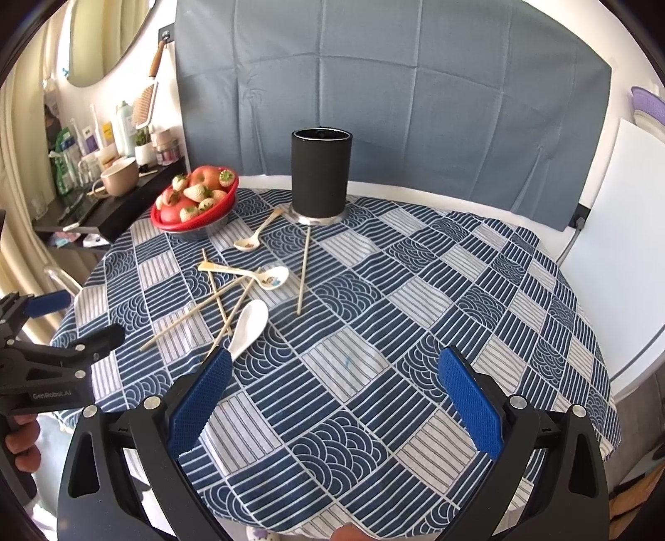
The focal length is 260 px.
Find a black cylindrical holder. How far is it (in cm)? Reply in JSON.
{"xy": [319, 151], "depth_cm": 37.8}
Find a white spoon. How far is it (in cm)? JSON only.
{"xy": [245, 245], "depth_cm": 41.2}
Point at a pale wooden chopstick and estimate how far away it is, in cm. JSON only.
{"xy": [303, 271], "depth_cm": 37.6}
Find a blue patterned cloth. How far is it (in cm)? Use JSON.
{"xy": [336, 423], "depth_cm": 22.8}
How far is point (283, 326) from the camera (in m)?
0.31
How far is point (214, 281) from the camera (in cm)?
35.6
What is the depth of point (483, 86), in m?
0.38
